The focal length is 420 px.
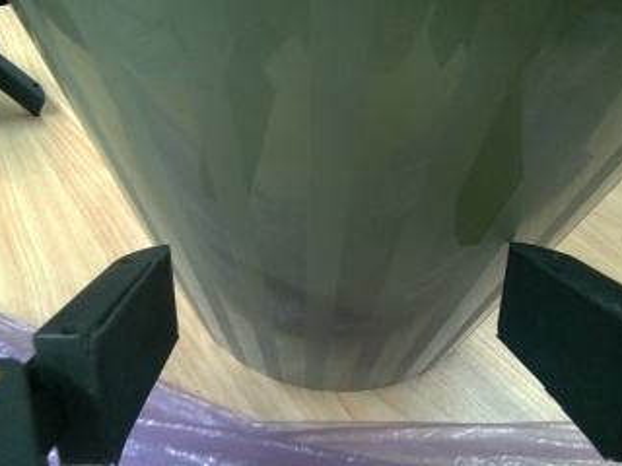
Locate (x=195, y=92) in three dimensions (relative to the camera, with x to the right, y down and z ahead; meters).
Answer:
(-0.019, -0.023, 0.068)

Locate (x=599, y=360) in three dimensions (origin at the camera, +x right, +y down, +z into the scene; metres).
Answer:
(0.046, 0.021, 0.069)

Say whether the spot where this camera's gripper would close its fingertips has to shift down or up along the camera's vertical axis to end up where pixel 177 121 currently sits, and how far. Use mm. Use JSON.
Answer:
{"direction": "up", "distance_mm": 26}

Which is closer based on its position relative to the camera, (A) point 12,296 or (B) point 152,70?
(B) point 152,70

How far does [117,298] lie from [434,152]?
59 millimetres

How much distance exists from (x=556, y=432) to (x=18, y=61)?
458 mm

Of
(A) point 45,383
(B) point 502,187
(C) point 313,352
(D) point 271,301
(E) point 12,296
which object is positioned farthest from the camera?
(E) point 12,296

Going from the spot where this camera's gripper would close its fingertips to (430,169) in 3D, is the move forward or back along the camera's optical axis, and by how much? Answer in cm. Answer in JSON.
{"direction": "back", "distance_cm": 3.7}

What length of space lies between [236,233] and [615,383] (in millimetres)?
75

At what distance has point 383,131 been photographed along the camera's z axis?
0.068 m

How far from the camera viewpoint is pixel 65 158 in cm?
27.2

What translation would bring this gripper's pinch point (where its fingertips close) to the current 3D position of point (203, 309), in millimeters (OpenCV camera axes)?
(-45, 22, 43)

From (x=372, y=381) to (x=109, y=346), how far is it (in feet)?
0.423

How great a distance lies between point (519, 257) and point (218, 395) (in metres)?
0.139

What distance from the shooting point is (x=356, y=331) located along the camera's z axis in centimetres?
12.9

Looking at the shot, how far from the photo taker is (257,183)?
8.2 centimetres

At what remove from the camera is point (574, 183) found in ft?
0.286

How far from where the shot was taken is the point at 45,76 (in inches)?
13.35

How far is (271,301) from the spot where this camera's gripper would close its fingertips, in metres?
0.023

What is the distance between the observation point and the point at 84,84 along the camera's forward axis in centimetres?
8.0

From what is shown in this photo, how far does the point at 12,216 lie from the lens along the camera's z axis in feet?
0.784

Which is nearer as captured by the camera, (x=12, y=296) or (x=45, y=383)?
(x=45, y=383)

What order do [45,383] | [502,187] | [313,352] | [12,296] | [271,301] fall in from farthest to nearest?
[12,296] > [313,352] > [271,301] > [502,187] > [45,383]

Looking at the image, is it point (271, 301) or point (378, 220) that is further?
point (271, 301)

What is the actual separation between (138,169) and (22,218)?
0.192 metres

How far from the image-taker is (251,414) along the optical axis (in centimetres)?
17.4

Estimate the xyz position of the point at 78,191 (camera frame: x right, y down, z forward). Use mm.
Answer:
(-142, -25, 252)
